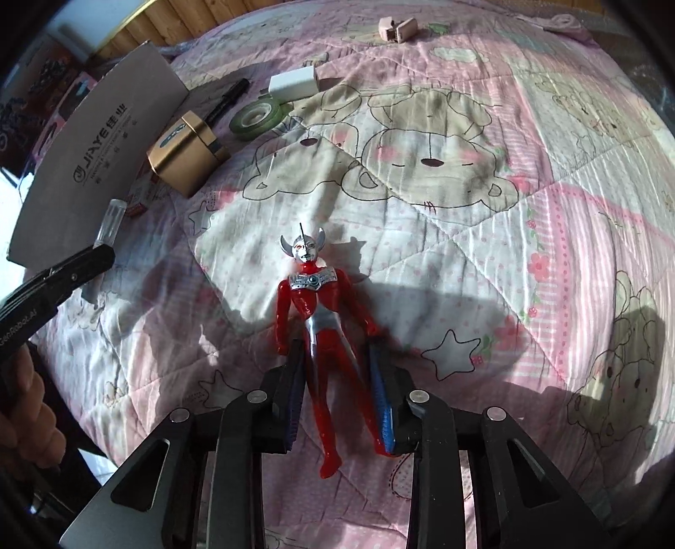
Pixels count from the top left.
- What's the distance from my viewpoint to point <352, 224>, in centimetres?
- 14.3 cm.
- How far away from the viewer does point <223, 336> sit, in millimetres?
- 142 mm.
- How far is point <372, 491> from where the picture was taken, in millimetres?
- 101 mm.
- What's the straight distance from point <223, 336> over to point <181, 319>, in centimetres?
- 4.0 cm.
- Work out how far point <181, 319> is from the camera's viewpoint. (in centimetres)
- 15.2 cm.
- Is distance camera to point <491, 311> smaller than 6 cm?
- No.
